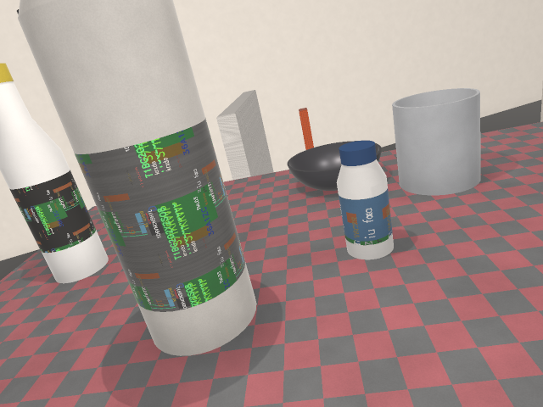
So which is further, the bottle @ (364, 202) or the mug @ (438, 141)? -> The mug.
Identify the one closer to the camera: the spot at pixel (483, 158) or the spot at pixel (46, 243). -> The spot at pixel (46, 243).
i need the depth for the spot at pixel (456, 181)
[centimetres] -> 41.6 cm.
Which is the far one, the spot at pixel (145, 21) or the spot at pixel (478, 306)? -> The spot at pixel (478, 306).
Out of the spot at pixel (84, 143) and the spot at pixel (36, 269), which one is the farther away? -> The spot at pixel (36, 269).
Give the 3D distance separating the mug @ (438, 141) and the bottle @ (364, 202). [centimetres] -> 14.8 cm.
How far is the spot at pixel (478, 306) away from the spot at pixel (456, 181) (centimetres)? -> 19.6 cm.
